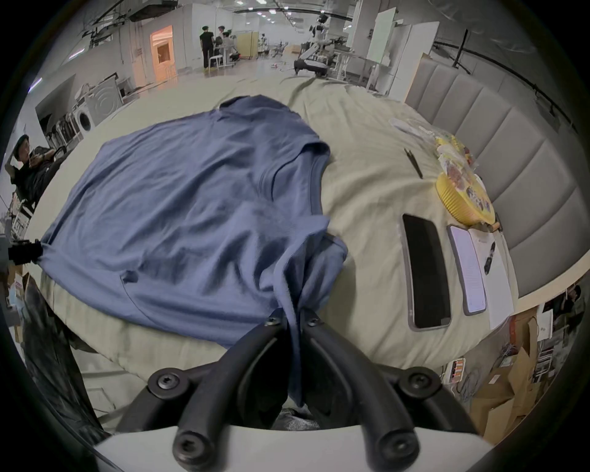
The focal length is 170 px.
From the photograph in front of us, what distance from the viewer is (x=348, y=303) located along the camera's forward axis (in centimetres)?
16.9

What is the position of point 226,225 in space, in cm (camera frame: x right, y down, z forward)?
(-7.7, -1.2, 18.6)

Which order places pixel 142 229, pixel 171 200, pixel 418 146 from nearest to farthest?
1. pixel 142 229
2. pixel 171 200
3. pixel 418 146

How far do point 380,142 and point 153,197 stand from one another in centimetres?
45.9

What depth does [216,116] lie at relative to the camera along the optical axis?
29.6 cm

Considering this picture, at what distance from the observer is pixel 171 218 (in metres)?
0.186

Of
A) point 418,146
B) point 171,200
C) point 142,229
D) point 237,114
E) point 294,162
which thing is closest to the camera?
point 142,229

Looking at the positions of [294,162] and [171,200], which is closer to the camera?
[171,200]

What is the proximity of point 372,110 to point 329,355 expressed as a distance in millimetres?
666

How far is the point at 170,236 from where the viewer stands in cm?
17.0

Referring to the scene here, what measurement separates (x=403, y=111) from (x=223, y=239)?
87.3 centimetres

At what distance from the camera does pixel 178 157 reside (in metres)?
0.246

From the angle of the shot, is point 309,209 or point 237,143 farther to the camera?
point 237,143

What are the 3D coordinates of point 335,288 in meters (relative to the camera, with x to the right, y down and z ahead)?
(0.042, 0.055, 0.175)

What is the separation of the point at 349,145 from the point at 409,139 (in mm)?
247

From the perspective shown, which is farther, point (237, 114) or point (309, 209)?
point (237, 114)

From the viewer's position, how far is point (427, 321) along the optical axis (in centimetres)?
15.4

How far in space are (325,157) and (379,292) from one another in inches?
8.59

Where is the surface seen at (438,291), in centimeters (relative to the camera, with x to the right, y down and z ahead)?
(19.2, 7.4, 17.3)

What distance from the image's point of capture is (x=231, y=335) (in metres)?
0.132

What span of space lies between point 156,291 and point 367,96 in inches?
36.41

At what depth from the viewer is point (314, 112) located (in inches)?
14.70

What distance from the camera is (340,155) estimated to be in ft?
0.940
